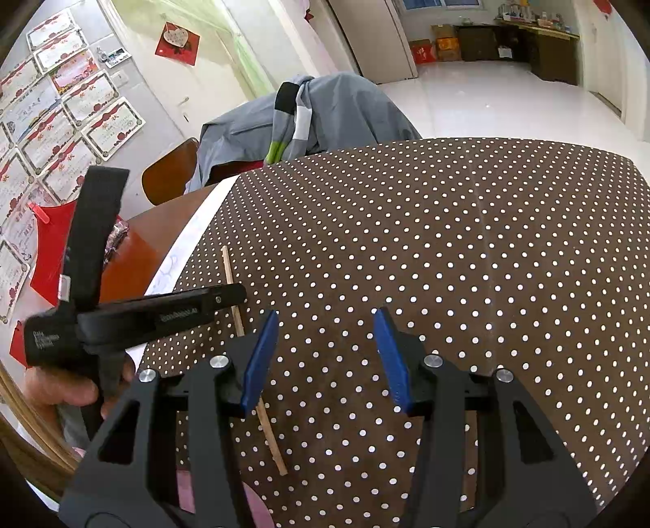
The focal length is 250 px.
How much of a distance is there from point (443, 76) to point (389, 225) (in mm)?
3321

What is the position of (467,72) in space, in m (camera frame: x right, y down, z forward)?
(1.801, -2.262, 2.202)

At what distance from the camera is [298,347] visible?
0.527ft

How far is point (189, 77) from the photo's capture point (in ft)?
3.623

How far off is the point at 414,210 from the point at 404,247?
0.038 meters

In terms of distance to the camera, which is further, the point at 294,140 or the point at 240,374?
the point at 294,140

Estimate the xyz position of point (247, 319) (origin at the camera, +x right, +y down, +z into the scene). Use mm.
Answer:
(-64, 56, 192)

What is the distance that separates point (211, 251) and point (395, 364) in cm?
25.9

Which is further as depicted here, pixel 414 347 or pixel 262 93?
pixel 262 93

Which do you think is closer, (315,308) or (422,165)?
(315,308)

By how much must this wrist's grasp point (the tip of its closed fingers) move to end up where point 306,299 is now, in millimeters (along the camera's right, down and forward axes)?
(-15, 0, 54)

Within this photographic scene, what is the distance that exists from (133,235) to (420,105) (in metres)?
2.385

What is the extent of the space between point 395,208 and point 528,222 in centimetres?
11.5

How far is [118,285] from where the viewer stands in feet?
1.228

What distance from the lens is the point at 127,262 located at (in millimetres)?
424

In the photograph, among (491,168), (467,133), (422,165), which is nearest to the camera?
(491,168)

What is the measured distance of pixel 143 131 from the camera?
84.1 cm

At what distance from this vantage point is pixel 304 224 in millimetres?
240

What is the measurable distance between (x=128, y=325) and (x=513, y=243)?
0.763 ft

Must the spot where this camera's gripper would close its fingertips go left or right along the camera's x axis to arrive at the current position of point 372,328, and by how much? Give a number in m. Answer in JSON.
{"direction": "right", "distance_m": 0.028}

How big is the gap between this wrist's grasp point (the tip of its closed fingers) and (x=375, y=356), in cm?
4.0

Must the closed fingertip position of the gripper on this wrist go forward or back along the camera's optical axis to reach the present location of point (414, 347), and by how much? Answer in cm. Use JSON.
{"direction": "back", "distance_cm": 4.5}

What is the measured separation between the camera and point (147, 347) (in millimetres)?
223

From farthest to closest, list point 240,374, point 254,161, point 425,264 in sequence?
point 254,161 > point 425,264 > point 240,374

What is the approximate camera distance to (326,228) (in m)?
0.221

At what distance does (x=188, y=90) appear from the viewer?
1.114 m

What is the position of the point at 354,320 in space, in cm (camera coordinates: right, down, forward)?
(1.9, 4.5, 15.9)
